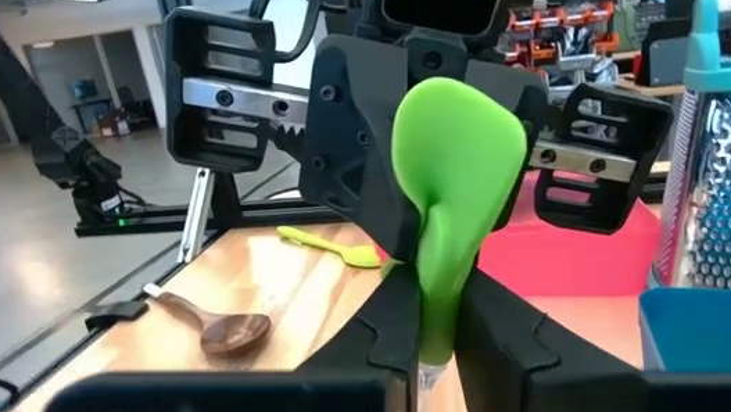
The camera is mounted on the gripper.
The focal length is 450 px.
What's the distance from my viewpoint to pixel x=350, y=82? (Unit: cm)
13.3

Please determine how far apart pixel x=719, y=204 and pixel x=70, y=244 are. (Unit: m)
3.571

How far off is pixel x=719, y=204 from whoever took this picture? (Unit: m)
0.327

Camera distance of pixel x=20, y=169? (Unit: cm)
520.1

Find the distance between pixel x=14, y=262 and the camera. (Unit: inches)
115.0

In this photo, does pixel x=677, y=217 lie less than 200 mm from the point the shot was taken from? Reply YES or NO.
NO

